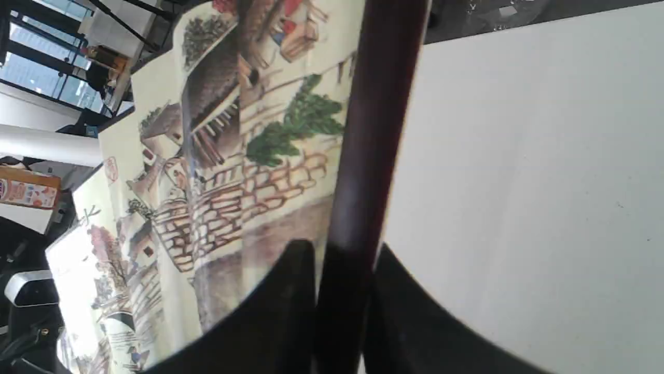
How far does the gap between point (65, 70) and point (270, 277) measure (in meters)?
4.664

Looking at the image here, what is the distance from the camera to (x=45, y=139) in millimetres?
468

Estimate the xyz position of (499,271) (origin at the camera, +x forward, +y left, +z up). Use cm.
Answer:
(27.9, -9.7, -6.7)

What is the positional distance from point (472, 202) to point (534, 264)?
6.3 centimetres

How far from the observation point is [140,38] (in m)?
2.846

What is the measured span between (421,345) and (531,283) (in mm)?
218

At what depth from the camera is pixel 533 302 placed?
256mm

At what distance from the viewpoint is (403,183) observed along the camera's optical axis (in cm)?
38.3

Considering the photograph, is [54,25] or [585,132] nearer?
[585,132]

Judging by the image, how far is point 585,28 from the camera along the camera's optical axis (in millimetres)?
296

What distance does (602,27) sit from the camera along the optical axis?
0.940 feet

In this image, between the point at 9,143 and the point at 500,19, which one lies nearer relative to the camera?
the point at 9,143

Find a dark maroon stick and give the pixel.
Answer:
(363, 156)

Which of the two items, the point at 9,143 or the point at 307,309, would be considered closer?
the point at 307,309

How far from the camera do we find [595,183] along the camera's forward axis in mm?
254

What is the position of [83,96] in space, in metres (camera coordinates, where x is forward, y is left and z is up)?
(4.195, 2.224, 0.541)

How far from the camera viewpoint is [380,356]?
3.33 inches
